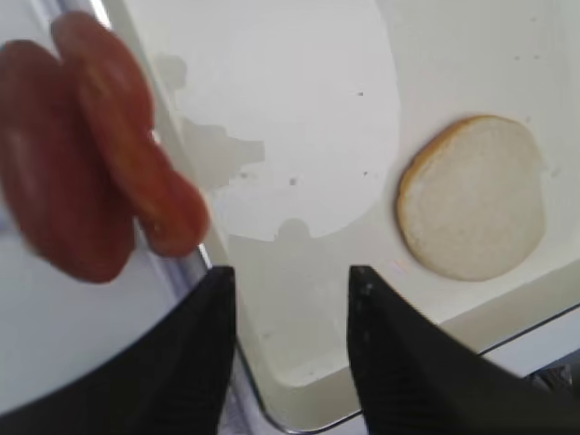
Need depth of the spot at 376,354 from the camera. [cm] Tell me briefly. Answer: The estimated depth of the spot at 376,354 from the camera is 9.2 cm.
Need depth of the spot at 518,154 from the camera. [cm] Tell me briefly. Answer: The estimated depth of the spot at 518,154 from the camera is 25.3 cm.
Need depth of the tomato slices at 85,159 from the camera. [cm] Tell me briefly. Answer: The estimated depth of the tomato slices at 85,159 from the camera is 14.6 cm.
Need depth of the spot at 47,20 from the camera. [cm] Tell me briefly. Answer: The estimated depth of the spot at 47,20 from the camera is 17.6 cm.
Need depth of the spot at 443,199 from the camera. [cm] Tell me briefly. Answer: The estimated depth of the spot at 443,199 from the camera is 25.0 cm.
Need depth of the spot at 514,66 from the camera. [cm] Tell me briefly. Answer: The estimated depth of the spot at 514,66 from the camera is 24.0 cm.
